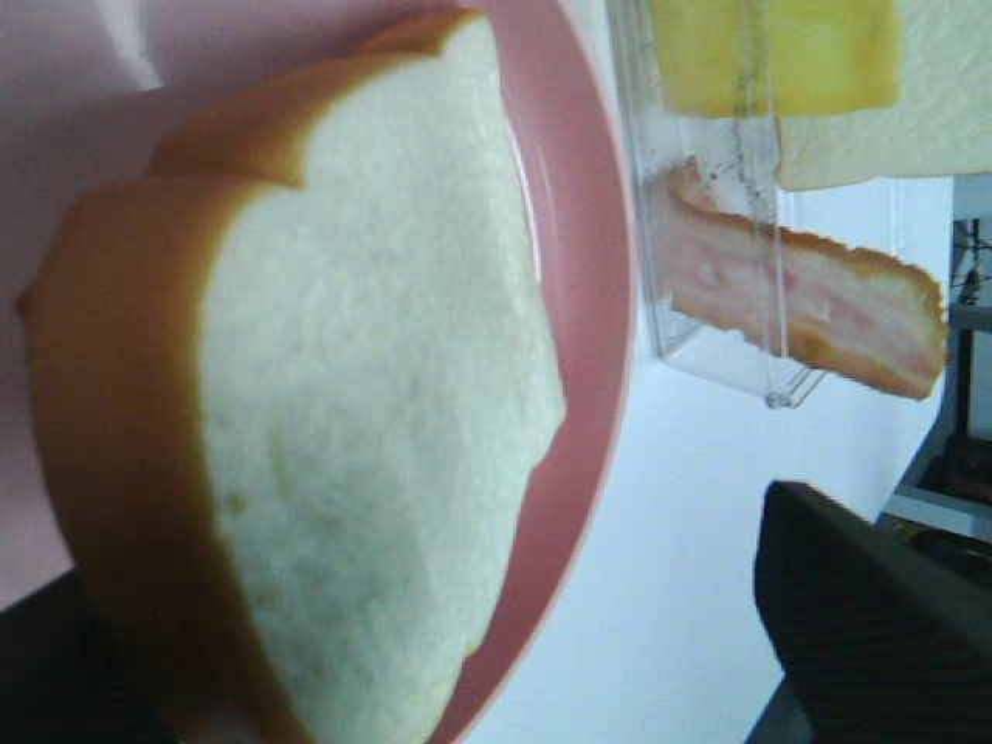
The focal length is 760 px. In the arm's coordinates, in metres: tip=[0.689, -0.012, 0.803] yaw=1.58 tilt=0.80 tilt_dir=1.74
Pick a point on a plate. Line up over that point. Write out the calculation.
Plate: at (101, 73)
Spot straight below the gripper: (261, 425)
Error right in the image ≈ -0.025 m
Error up in the image ≈ 0.070 m
Image right, in the arm's axes = (cos(yaw), sin(yaw)) = (cos(1.58), sin(1.58)) = (-0.009, 1.000)
Image up, in the arm's axes = (-sin(yaw), cos(yaw)) = (-1.000, -0.009)
Move = error right * image right + error up * image up = -0.025 * (-0.009, 1.000) + 0.070 * (-1.000, -0.009) = (-0.070, -0.026) m
Target = tip + move = (0.689, -0.012) + (-0.070, -0.026) = (0.619, -0.038) m
Distance to move = sqrt((-0.070)^2 + (-0.026)^2) = 0.075 m
Already lined up (within 0.02 m)? 0.075 >= 0.02, so no
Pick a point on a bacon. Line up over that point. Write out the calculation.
Bacon: at (859, 309)
Spot straight below the gripper: (261, 425)
Error right in the image ≈ 0.147 m
Error up in the image ≈ 0.017 m
Image right, in the arm's axes = (cos(yaw), sin(yaw)) = (cos(1.58), sin(1.58)) = (-0.009, 1.000)
Image up, in the arm's axes = (-sin(yaw), cos(yaw)) = (-1.000, -0.009)
Move = error right * image right + error up * image up = 0.147 * (-0.009, 1.000) + 0.017 * (-1.000, -0.009) = (-0.018, 0.147) m
Target = tip + move = (0.689, -0.012) + (-0.018, 0.147) = (0.671, 0.135) m
Distance to move = sqrt((-0.018)^2 + 0.147^2) = 0.148 m
Already lined up (within 0.02 m)? 0.148 >= 0.02, so no
